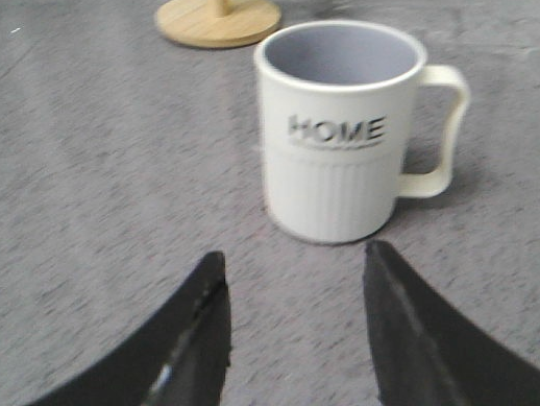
Q1. Can I get the width of the cup at 319,184? [centimeters]
A1. 10.5

Q2. Report the depth value at the cup at 319,184. [centimeters]
A2. 25.8

